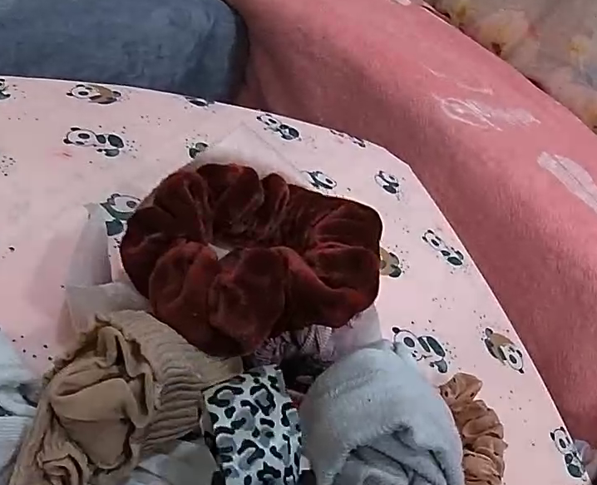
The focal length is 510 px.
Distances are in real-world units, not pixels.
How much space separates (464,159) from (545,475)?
313 mm

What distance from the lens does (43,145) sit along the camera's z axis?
25.9 centimetres

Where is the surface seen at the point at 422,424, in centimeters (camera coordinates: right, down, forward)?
(3.4, 4.8, 12.8)

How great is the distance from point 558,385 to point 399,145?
0.285m

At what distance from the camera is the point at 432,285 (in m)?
0.319

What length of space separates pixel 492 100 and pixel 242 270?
602 mm

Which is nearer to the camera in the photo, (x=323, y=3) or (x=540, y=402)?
(x=540, y=402)

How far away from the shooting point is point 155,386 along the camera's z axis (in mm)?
113

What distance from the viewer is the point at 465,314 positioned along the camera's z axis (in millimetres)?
313

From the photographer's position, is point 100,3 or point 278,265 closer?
point 278,265

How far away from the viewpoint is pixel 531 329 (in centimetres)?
45.3

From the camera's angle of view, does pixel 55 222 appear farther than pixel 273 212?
Yes

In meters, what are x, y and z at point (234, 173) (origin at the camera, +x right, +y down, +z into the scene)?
(-0.022, -0.024, 0.176)

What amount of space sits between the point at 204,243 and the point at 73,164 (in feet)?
0.459

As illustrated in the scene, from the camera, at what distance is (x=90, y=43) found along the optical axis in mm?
496

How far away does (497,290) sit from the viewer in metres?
0.473

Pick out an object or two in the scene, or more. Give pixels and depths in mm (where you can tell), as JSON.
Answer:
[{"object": "dark red velvet scrunchie", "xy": [257, 254], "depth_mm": 151}, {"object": "leopard-print band", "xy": [257, 445]}, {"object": "beige sock", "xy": [107, 412], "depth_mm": 105}]

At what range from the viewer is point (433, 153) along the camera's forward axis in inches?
19.47
